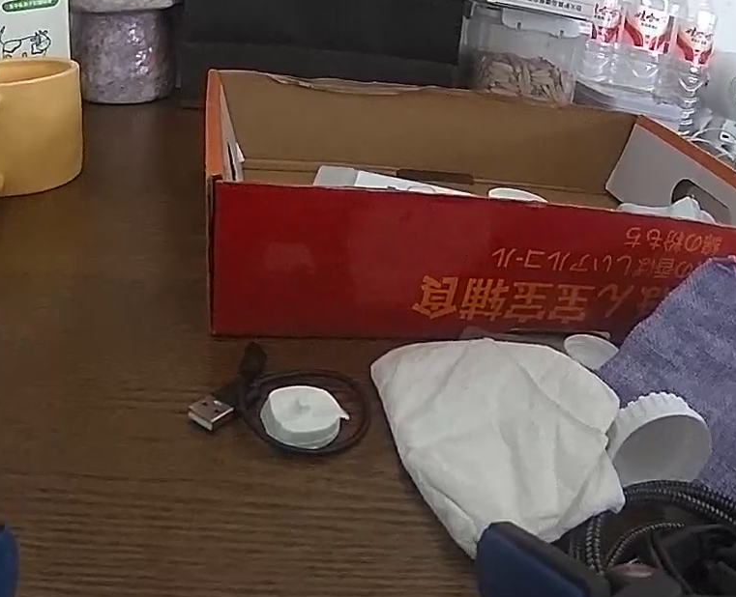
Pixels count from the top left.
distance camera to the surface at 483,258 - 304 mm
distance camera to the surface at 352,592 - 197 mm
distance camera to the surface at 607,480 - 220 mm
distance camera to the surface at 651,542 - 211 mm
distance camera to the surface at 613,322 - 338 mm
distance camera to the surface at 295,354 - 299 mm
